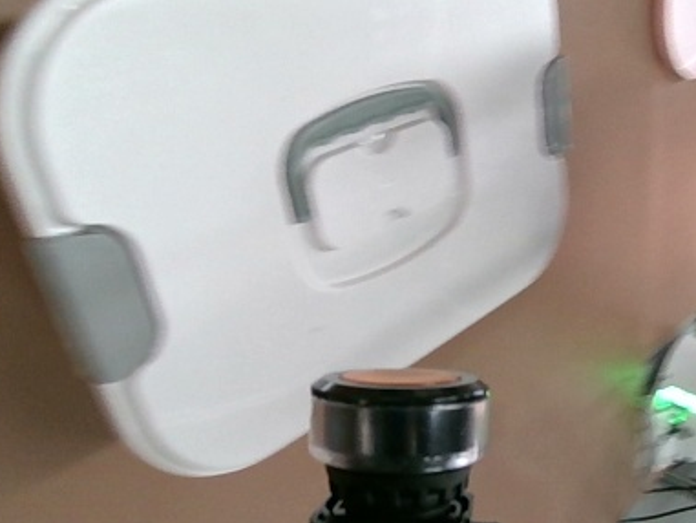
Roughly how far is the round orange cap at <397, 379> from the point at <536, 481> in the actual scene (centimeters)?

77.8 cm

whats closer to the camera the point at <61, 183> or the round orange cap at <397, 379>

the round orange cap at <397, 379>

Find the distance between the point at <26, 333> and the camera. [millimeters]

436 mm

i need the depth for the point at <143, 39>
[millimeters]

292 mm

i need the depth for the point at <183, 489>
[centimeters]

52.4 cm

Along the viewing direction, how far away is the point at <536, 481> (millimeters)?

844 mm

